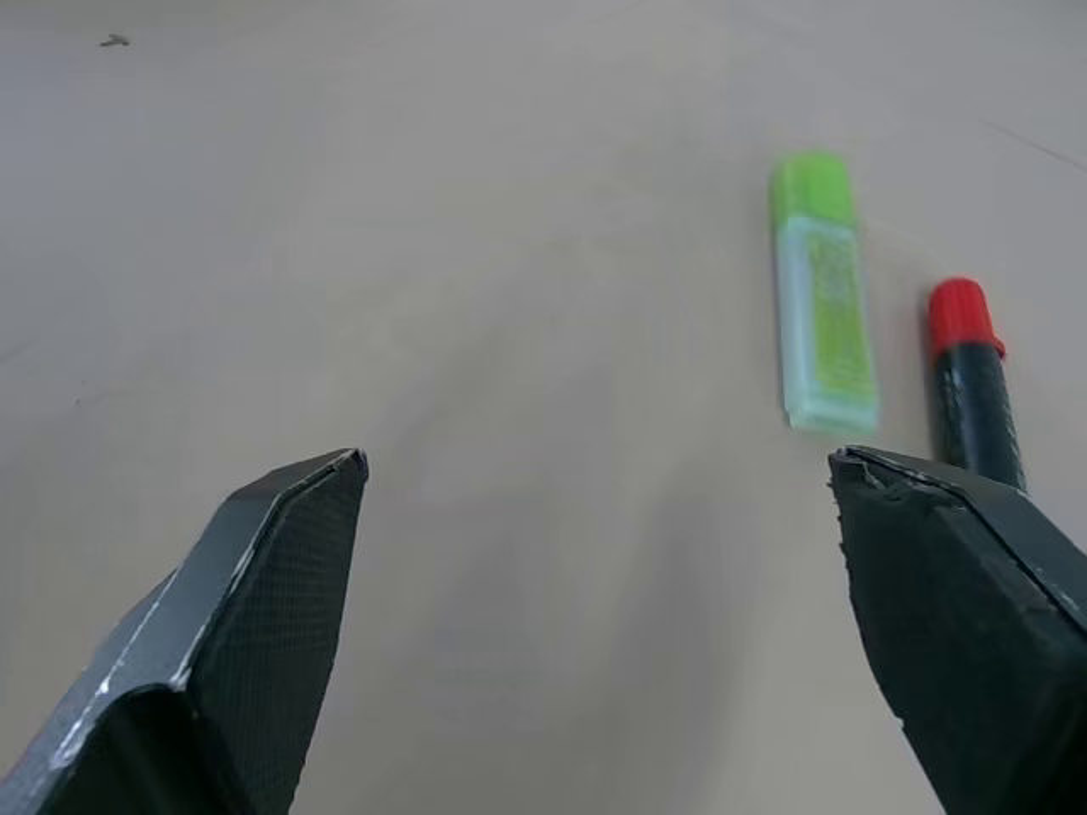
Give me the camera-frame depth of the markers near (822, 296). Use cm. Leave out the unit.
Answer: 21.7
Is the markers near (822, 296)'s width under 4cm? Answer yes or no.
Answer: Yes.
